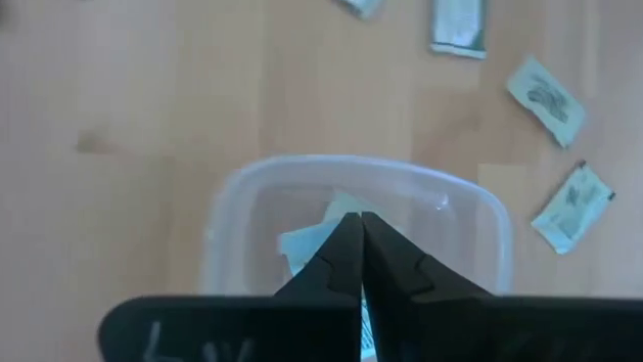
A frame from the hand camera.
Check which of the spot at <132, 247> and the spot at <538, 56> is farther from the camera.
=> The spot at <538, 56>
Tell me which of the spot at <431, 145> and the spot at <176, 171> sits nearer to the lens.
=> The spot at <176, 171>
Could you estimate how far the spot at <17, 150> is from the camera? Write numbers in words.
=> One hundred sixty-six millimetres
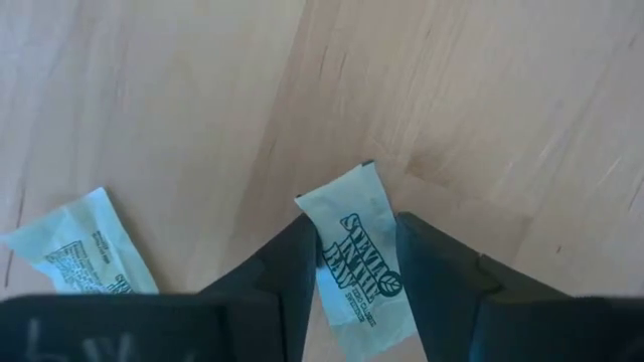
Could you estimate how far the packet located at <359, 263> is from the camera? Write numbers in words.
=> One hundred five millimetres
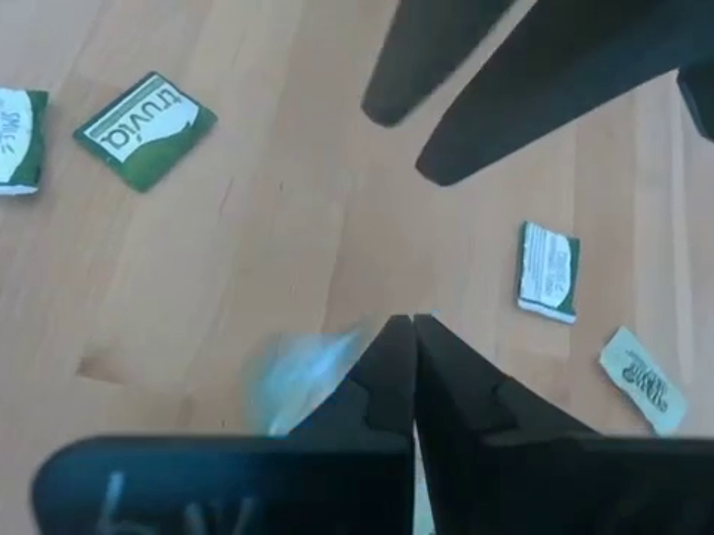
Could you estimate how far the pale green packet located at <299, 369> is from the camera? Write numbers in words.
=> Two hundred twenty-two millimetres
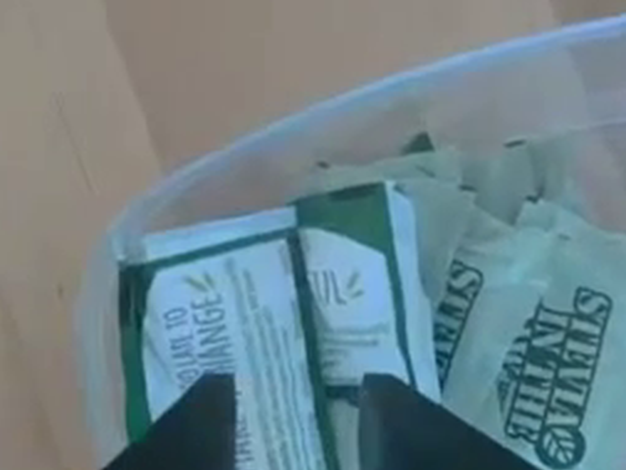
Could you estimate how far the spot at <355, 290> is from the camera? Write numbers in words.
=> One hundred forty-five millimetres
